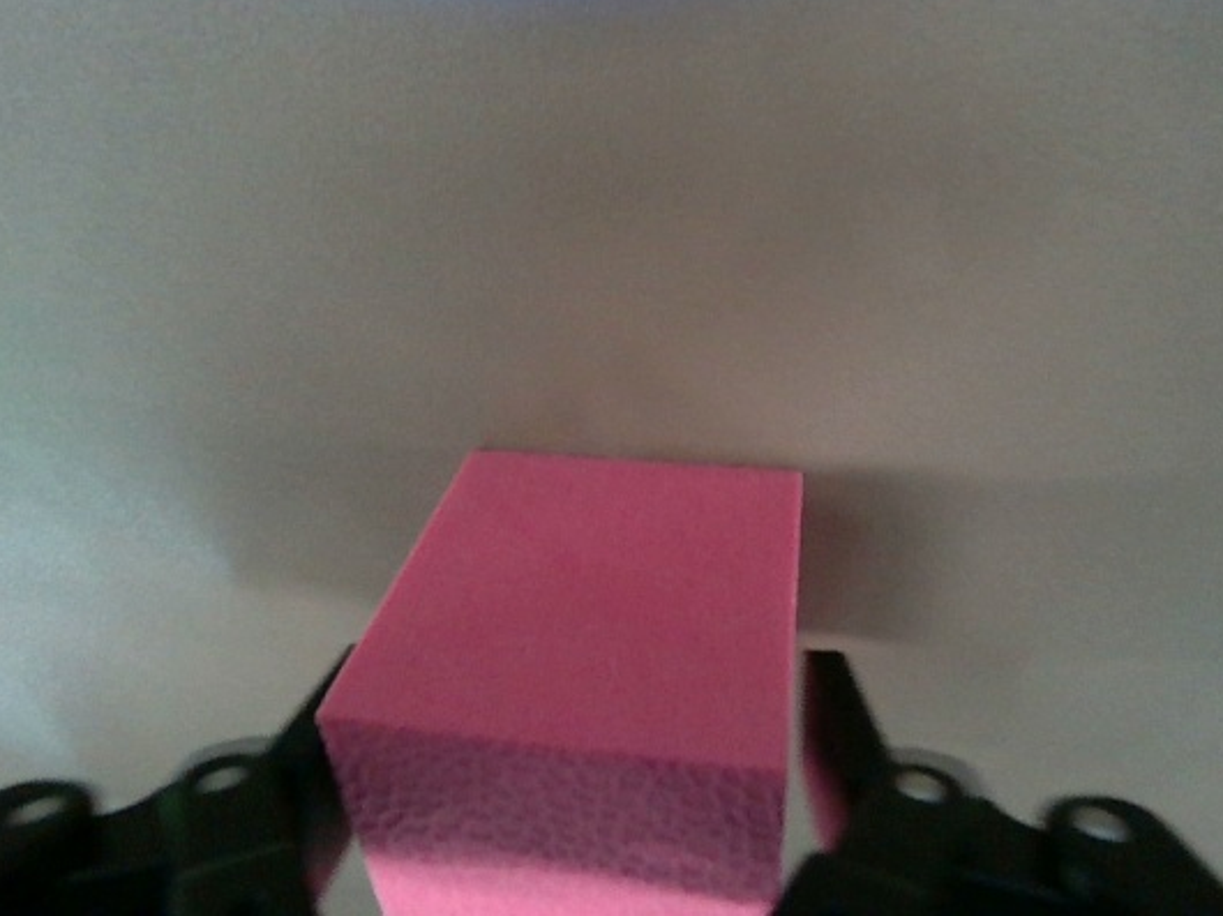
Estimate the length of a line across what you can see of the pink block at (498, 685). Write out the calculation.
Physical span ≈ 5.6 cm
Edges: (337, 679), (791, 698)
Span in pixels = sqrt((791 - 337)^2 + (698 - 679)^2) = 454 px
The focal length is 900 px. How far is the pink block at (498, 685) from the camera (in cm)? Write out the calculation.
Distance from the camera = focal length * physical span / span in pixels = 900 * 5.6 / 454 = 11.1 cm
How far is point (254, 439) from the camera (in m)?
0.17
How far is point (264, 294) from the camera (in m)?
0.14
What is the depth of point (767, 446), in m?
0.15
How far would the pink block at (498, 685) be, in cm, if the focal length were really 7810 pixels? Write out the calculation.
Distance from the camera = focal length * physical span / span in pixels = 7810 * 5.6 / 454 = 96.3 cm
